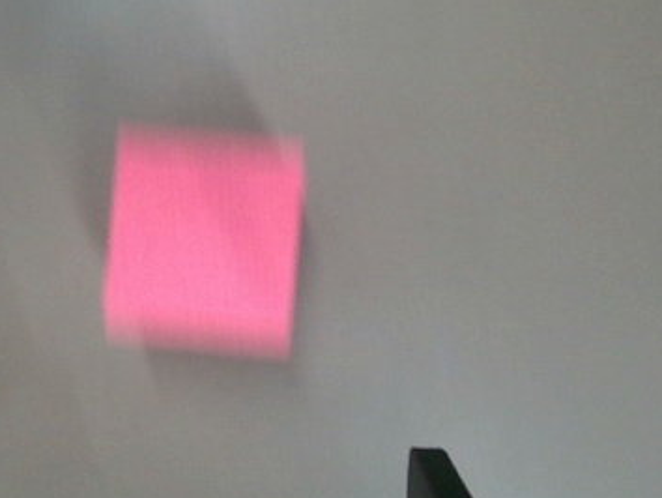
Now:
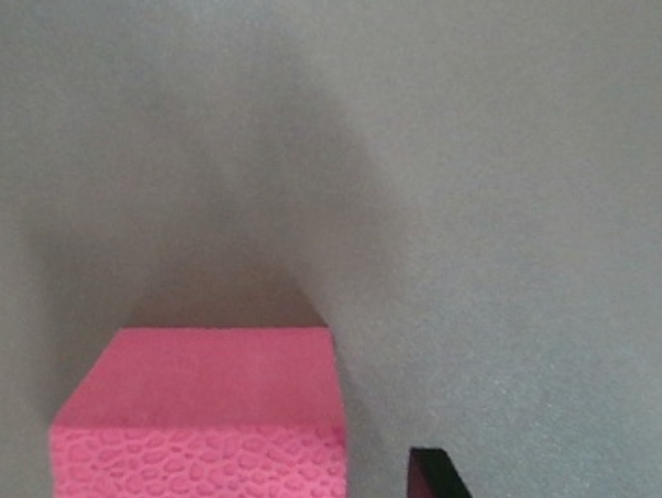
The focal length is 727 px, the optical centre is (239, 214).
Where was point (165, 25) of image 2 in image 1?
out of view
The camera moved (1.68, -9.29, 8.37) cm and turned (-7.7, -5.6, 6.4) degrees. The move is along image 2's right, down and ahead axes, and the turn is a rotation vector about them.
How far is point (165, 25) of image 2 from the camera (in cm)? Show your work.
In image 1: out of view, so can't triangulate
Depth by eye ≈ 19.2 cm
